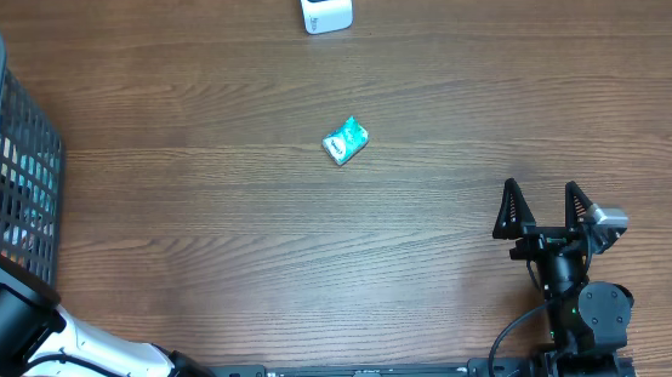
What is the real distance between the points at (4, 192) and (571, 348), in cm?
77.4
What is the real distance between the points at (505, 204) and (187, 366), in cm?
46.0
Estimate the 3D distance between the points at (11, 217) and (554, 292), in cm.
75.5
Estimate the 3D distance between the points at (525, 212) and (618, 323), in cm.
16.4
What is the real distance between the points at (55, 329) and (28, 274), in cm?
5.6
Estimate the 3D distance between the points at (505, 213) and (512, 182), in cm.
4.3
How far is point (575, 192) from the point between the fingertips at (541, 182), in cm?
4.8
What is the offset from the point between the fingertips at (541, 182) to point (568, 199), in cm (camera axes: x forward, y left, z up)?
1.5, -4.2, -2.4
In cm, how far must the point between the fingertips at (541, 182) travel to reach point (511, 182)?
5.2
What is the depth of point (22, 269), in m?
0.51
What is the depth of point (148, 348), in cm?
67.8
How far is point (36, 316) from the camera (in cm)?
49.1
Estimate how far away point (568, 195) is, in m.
0.77
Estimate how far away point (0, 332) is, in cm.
47.3
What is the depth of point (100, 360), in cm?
57.2
